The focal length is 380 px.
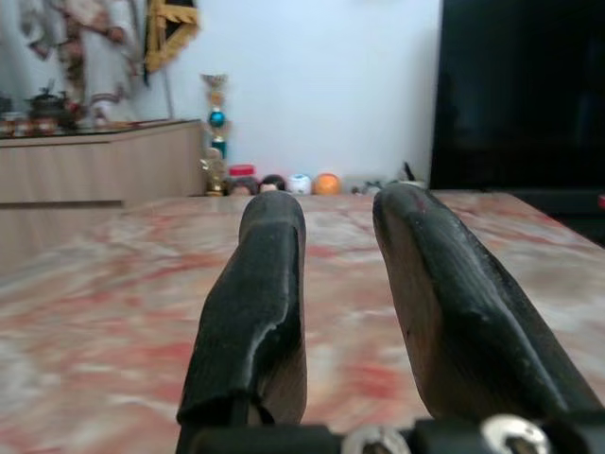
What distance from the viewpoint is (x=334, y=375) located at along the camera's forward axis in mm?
304

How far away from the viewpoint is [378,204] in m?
0.098

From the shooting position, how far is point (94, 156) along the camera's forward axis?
37.16 inches

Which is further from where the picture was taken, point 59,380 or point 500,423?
point 59,380

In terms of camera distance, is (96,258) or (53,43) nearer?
(96,258)

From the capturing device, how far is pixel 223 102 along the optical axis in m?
1.406

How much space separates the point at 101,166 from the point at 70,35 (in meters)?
0.496

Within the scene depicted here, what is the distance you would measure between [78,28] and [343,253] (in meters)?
1.109

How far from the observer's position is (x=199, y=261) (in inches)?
21.60

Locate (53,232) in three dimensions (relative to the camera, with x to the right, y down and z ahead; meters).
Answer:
(-0.687, 0.022, 1.045)

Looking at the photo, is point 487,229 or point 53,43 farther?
point 53,43

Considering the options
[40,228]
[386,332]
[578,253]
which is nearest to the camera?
[386,332]

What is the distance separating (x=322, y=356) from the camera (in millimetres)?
327

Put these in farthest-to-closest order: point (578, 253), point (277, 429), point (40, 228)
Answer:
point (40, 228), point (578, 253), point (277, 429)

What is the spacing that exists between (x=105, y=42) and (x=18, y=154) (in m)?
0.449

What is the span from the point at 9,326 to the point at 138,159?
0.700 m

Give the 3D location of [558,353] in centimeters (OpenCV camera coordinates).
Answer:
(4.8, 2.4, 7.1)

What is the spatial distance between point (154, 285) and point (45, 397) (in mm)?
194

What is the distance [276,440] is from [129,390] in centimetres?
28.9

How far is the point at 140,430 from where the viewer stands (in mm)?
261

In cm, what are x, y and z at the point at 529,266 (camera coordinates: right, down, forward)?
(29.3, 5.5, 49.5)

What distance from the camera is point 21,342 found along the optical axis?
377 mm

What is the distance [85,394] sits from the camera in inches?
11.77
